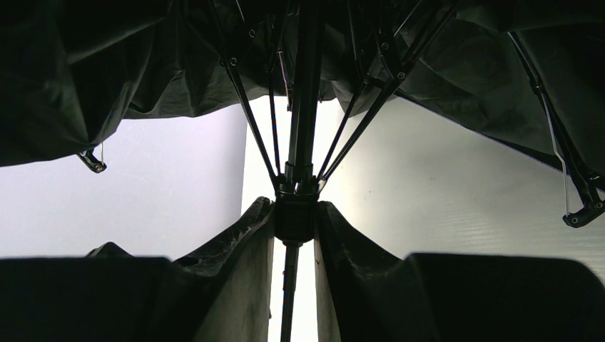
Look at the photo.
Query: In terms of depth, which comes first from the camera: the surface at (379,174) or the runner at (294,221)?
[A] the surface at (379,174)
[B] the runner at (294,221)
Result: B
